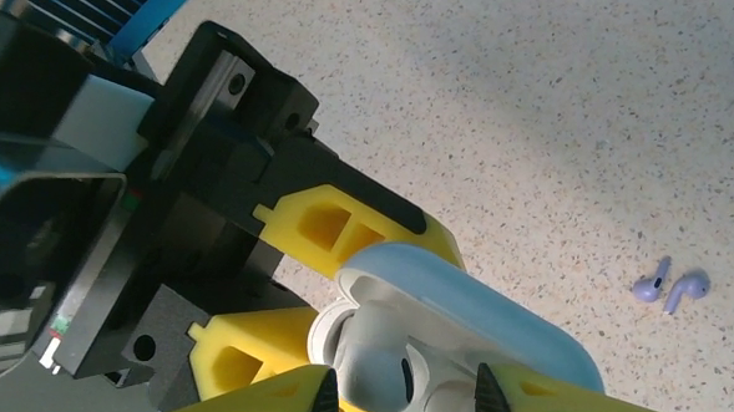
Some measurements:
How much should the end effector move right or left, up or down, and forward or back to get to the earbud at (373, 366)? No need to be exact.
Left 7 mm; up 1 mm; forward 5 mm
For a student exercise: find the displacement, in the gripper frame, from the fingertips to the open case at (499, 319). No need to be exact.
Right 17 mm; up 12 mm; forward 5 mm
